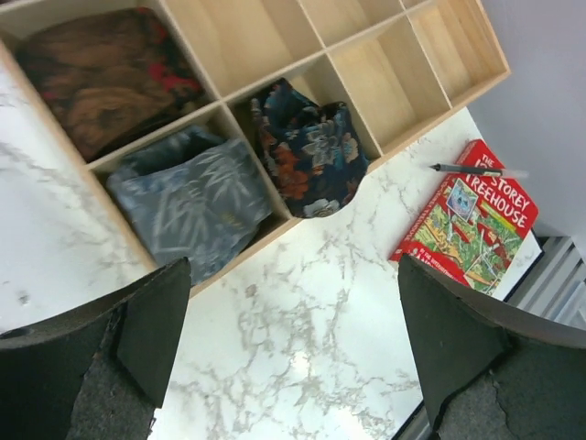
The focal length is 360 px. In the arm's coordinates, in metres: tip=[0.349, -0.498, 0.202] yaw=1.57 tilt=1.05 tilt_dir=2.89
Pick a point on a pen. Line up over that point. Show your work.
Pen: at (476, 170)
Going straight down, the gripper lands at: (228, 265)
Gap right in the image ≈ 0.296 m
Gap up in the image ≈ 0.107 m
Image right, in the arm's axes = (cos(yaw), sin(yaw)) = (cos(1.57), sin(1.57)) = (0.001, 1.000)
Image up, in the arm's axes = (-sin(yaw), cos(yaw)) = (-1.000, 0.001)
Move = gap right × image right + gap up × image up = 0.296 × (0.001, 1.000) + 0.107 × (-1.000, 0.001) = (-0.107, 0.296) m
Goal = tip + move = (0.349, -0.498) + (-0.107, 0.296) = (0.242, -0.202) m
Distance to move = √((-0.107)² + 0.296²) = 0.315 m
Lined up before the move (within 0.02 m)? 0.315 ≥ 0.02, so no
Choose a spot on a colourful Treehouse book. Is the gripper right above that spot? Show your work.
Colourful Treehouse book: at (467, 215)
Going straight down, the gripper lands at: (228, 265)
Gap right in the image ≈ 0.288 m
Gap up in the image ≈ 0.054 m
Image right, in the arm's axes = (cos(yaw), sin(yaw)) = (cos(1.57), sin(1.57)) = (0.001, 1.000)
Image up, in the arm's axes = (-sin(yaw), cos(yaw)) = (-1.000, 0.001)
Move = gap right × image right + gap up × image up = 0.288 × (0.001, 1.000) + 0.054 × (-1.000, 0.001) = (-0.054, 0.288) m
Goal = tip + move = (0.349, -0.498) + (-0.054, 0.288) = (0.295, -0.210) m
Distance to move = √((-0.054)² + 0.288²) = 0.293 m
Lined up (within 0.02 m)? 0.293 ≥ 0.02, so no
